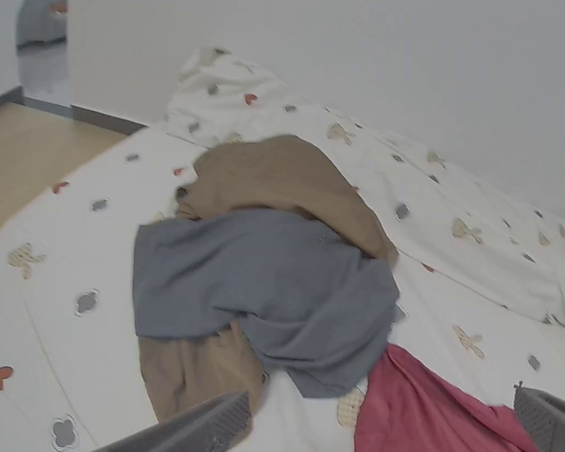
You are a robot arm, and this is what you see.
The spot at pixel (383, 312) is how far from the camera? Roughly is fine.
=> The estimated depth of the spot at pixel (383, 312) from the camera is 33 centimeters.
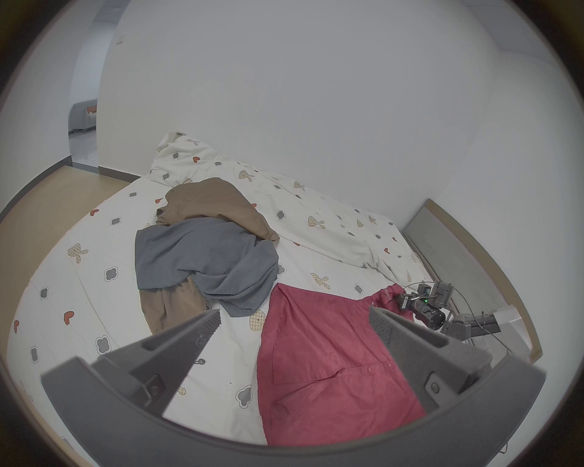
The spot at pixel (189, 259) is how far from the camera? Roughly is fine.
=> The estimated depth of the spot at pixel (189, 259) from the camera is 27 centimeters.
